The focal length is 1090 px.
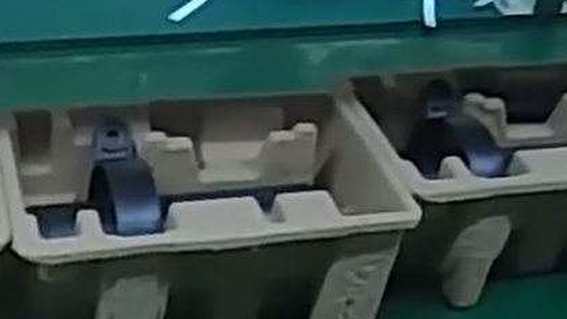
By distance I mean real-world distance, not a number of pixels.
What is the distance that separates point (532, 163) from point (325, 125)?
0.136 m

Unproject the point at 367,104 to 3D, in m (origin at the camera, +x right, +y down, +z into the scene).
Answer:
(0.057, -0.037, 0.739)

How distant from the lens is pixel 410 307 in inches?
28.45

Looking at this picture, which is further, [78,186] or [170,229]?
[78,186]

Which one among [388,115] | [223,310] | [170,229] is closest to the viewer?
[170,229]

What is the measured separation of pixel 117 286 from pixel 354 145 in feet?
0.607

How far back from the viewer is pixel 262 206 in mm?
614

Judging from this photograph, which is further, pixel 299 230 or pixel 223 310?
pixel 223 310

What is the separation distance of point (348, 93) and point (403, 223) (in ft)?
0.495

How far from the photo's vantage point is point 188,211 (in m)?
0.591

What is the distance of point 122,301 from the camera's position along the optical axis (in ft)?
1.955

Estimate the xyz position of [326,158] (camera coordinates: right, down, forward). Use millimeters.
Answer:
(29, -1, 726)

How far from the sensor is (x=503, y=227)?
0.689 meters

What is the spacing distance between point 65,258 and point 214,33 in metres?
0.505

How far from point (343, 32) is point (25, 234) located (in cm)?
57.8

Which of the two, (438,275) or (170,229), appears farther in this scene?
(438,275)

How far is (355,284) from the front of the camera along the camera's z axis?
0.643 metres

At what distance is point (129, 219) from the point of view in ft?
1.964

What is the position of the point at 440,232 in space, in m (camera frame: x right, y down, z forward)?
(0.097, 0.045, 0.682)

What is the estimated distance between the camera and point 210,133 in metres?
0.699

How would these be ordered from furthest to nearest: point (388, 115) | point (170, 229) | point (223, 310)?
point (388, 115) → point (223, 310) → point (170, 229)

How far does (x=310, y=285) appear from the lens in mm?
670

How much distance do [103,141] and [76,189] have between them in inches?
1.33
